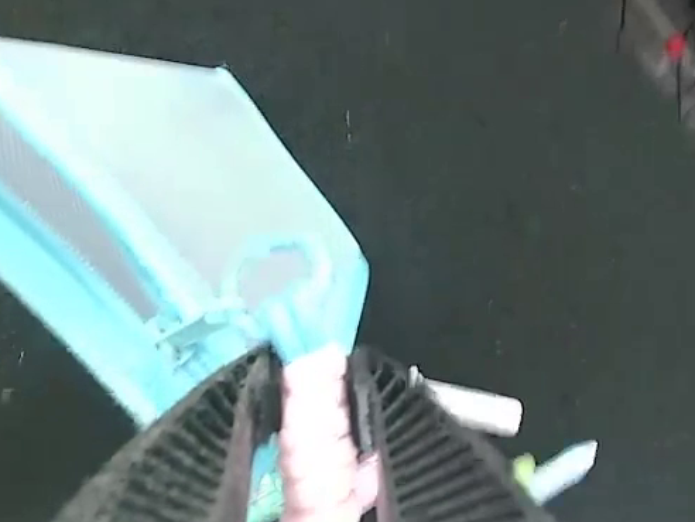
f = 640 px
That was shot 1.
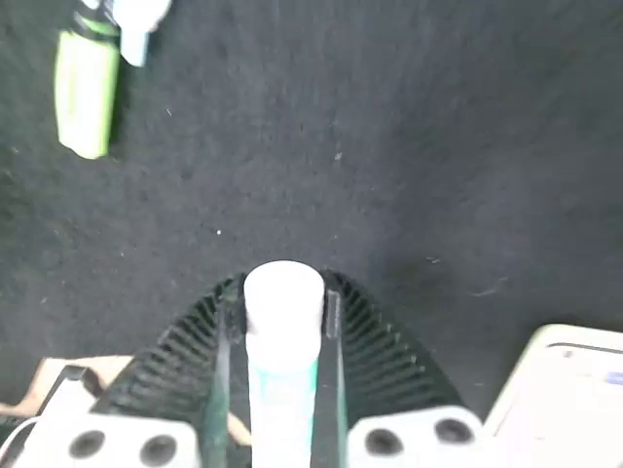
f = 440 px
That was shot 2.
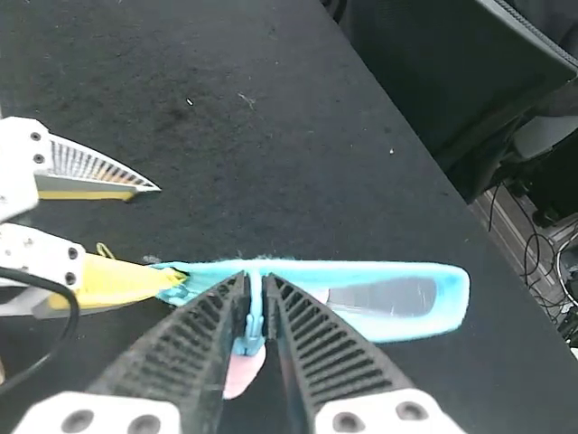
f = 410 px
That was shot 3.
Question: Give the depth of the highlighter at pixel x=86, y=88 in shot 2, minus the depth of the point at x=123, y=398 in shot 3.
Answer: 2.7 in.

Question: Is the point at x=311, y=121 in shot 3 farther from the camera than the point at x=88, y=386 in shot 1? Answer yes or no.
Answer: Yes.

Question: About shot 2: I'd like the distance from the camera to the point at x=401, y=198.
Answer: About 6.4 in.

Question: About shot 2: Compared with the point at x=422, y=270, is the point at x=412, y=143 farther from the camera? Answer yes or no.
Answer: No.

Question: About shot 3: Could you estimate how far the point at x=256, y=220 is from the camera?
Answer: About 15.8 in.

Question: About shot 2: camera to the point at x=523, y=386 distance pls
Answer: About 7.9 in.

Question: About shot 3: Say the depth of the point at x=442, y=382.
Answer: About 15.5 in.

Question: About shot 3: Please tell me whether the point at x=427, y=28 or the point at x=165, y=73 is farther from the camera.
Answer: The point at x=427, y=28.

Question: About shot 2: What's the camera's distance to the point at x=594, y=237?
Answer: About 6.4 in.

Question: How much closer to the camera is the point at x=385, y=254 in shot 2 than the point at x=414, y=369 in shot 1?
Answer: 6.6 in.

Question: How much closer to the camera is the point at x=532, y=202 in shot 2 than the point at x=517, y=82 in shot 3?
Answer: 16.3 in.

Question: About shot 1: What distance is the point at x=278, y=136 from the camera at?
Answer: About 13.6 in.

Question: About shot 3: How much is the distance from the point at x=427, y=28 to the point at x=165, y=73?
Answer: About 15.6 in.

